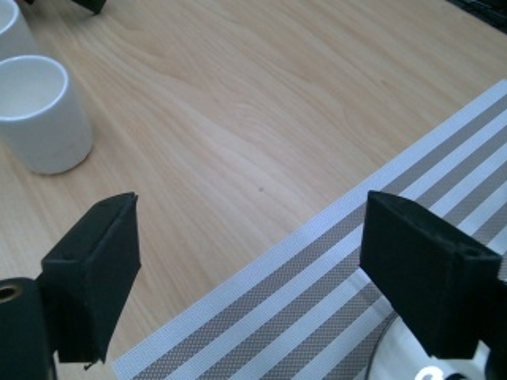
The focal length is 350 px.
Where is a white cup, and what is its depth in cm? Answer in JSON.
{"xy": [24, 98], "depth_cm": 25.7}
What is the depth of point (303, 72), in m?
0.35
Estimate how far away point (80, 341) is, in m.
0.07
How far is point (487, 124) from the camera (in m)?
0.32
